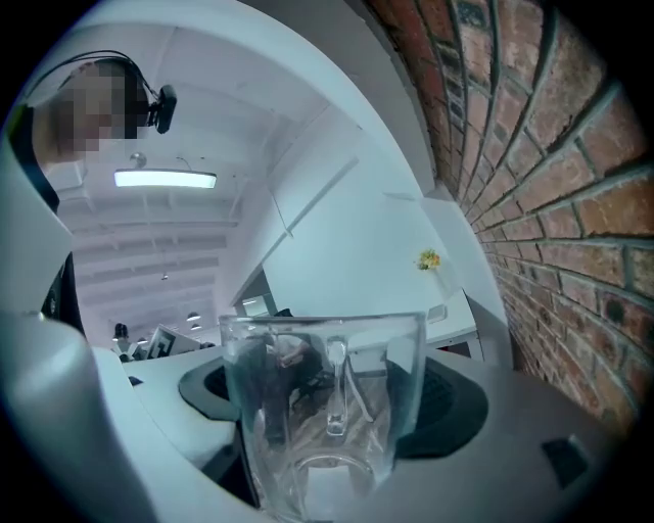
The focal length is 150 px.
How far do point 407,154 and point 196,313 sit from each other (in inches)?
255.84

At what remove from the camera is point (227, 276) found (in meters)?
3.913

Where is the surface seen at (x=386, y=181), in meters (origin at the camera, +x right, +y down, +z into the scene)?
(0.437, -0.602, 1.019)

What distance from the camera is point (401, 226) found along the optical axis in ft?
3.693

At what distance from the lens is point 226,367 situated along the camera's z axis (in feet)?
0.229

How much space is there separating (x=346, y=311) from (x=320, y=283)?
17.03 inches

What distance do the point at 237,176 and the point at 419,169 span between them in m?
2.633

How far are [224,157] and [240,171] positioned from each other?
0.385 metres

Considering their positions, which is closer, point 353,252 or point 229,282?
point 353,252

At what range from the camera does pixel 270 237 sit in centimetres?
223.5

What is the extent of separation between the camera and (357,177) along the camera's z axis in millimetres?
1315

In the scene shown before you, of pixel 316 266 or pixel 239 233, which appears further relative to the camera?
pixel 239 233

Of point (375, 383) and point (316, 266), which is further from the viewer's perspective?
point (316, 266)

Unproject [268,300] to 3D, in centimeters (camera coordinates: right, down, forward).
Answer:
(-159.7, 102.6, 397.6)

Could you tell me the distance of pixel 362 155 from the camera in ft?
3.648

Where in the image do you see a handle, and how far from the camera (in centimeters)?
(340, 386), 6.8 centimeters

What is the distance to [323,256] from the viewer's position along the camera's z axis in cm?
167.3

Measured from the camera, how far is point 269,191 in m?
2.156
